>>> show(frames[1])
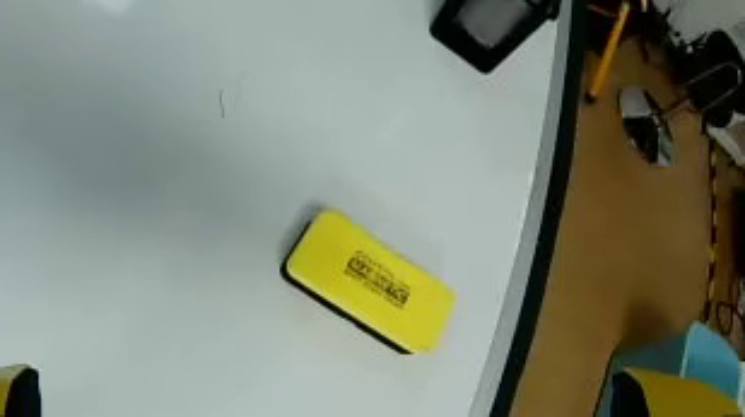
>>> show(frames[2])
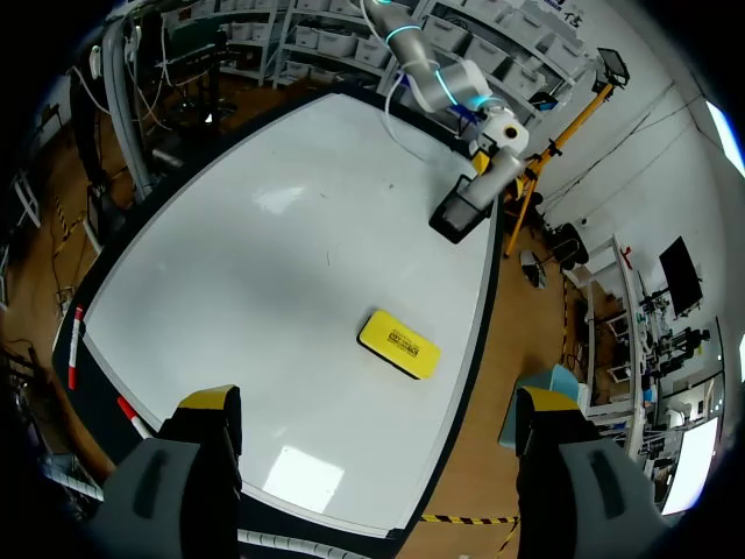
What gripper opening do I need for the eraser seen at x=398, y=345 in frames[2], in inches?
~2.1 inches
